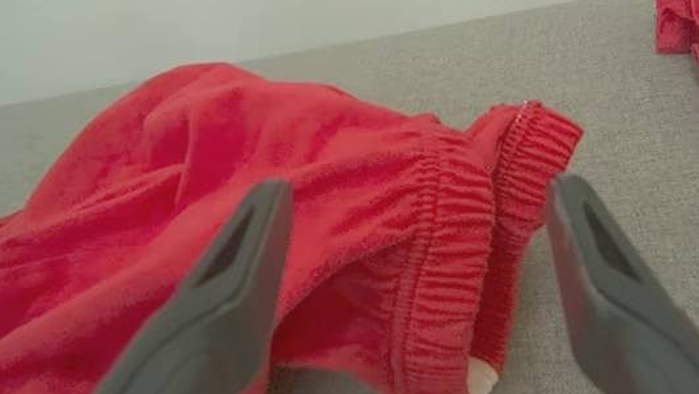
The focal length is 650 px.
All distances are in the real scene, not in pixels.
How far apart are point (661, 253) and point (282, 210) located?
148 mm

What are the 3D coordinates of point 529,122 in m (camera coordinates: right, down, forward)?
(0.048, -0.020, 0.167)

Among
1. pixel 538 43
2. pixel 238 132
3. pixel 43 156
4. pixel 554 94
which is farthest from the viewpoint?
pixel 43 156

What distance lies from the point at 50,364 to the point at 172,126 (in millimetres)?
81

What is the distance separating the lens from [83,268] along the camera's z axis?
0.222 metres

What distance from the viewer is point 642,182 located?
0.747 ft

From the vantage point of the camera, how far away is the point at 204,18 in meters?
0.649

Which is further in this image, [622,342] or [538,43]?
[538,43]

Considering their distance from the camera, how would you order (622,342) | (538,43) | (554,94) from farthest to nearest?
(538,43) > (554,94) > (622,342)

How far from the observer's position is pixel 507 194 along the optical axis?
0.538 ft

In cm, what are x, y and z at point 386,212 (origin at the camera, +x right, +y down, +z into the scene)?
(0.9, 0.3, 14.7)

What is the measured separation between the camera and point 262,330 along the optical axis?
0.094 metres

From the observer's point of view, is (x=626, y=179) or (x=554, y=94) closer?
(x=626, y=179)

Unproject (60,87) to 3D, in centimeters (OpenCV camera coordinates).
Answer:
(-30.4, -11.9, 73.1)

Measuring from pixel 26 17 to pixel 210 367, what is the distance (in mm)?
714

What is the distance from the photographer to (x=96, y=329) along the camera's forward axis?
190 mm

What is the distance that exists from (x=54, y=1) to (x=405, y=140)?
2.062 ft

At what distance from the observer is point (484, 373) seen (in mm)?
177

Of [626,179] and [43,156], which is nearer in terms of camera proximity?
[626,179]

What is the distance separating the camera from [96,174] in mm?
253

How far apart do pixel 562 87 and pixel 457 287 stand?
0.609ft

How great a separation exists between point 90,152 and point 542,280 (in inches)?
6.85

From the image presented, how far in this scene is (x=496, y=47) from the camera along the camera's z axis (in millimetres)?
363
